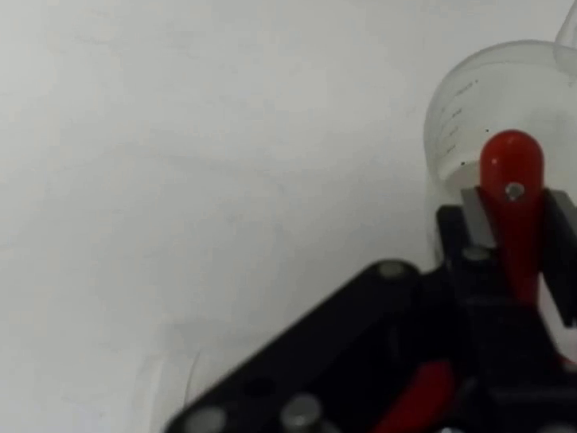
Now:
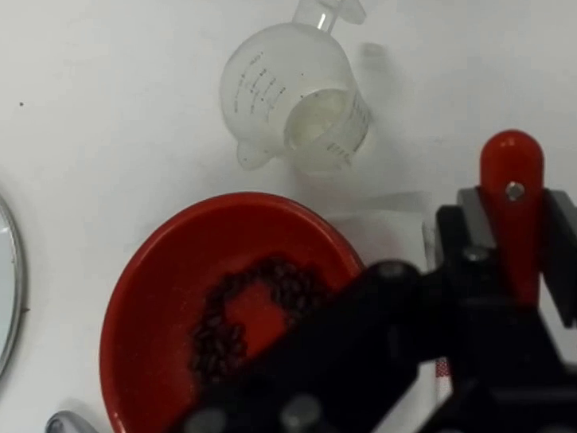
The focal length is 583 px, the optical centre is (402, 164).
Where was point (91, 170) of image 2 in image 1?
[85, 209]
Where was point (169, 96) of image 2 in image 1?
[241, 120]
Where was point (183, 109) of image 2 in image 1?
[260, 143]
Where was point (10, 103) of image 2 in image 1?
out of view
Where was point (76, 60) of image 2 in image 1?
[96, 36]
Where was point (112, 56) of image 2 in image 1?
[158, 43]
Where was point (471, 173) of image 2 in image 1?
out of view
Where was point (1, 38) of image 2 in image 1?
out of view
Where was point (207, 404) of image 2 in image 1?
on the gripper
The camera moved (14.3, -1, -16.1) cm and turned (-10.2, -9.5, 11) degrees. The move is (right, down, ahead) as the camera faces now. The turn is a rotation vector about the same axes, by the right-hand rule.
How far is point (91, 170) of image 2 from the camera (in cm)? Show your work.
In image 1: (85, 209)
Lens distortion: small
Corrected for the turn = (85, 209) rotated by (10.2, 9.5, -11) degrees = (205, 152)
Shift in x = 205 - 91 = 114 px
Pixels from centre = 205 - 402 = -197 px
Depth = (focal length * move right - pixels from centre * move ahead) / shift = (583 * 14.3 - (-197) * (-16.1)) / 114 = (8336.9 - 3171.7) / 114 = 5165.2 / 114 = 45.3 cm
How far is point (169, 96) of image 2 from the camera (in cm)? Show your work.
In image 1: (241, 120)
Lens distortion: small
Corrected for the turn = (241, 120) rotated by (10.2, 9.5, -11) degrees = (323, 39)
Shift in x = 323 - 169 = 154 px
Pixels from centre = 323 - 402 = -79 px
Depth = (focal length * move right - pixels from centre * move ahead) / shift = (583 * 14.3 - (-79) * (-16.1)) / 154 = (8336.9 - 1271.9) / 154 = 7065 / 154 = 45.9 cm
